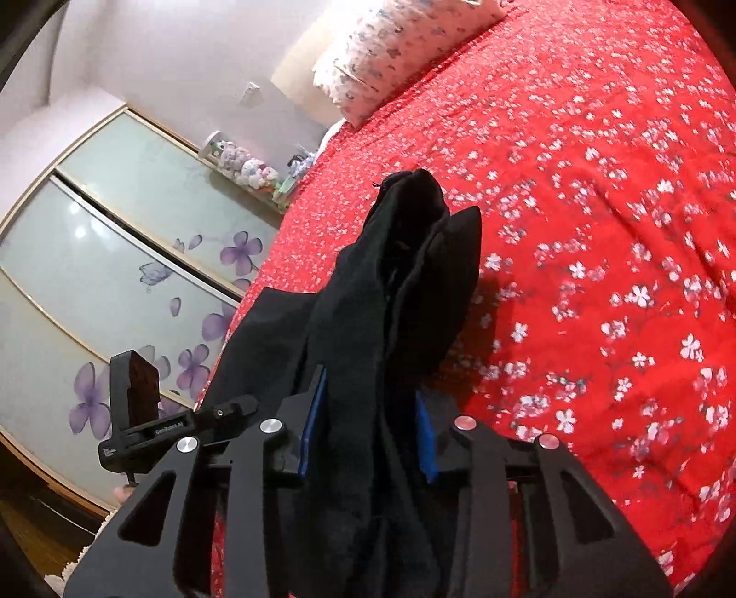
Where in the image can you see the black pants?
[405,285]

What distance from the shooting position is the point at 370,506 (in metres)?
0.09

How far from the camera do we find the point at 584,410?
0.272 feet

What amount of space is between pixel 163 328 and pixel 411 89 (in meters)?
1.68

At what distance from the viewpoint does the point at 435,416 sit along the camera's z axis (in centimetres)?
8.1

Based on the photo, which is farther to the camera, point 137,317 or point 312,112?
point 312,112

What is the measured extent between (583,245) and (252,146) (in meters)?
2.19

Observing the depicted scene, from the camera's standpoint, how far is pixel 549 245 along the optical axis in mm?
136

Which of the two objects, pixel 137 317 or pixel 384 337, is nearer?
pixel 384 337

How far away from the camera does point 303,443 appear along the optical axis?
71 millimetres

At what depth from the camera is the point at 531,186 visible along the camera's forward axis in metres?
0.17

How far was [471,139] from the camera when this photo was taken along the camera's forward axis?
271 millimetres

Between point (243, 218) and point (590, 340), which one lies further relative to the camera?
point (243, 218)

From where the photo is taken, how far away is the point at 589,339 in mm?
96

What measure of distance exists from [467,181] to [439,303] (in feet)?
0.53

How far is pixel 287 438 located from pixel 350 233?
1.172 ft

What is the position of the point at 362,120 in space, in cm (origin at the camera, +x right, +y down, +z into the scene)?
(-2.0, -62.7, 85.2)

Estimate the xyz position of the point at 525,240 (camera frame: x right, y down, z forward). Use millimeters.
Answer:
(95, -36, 151)
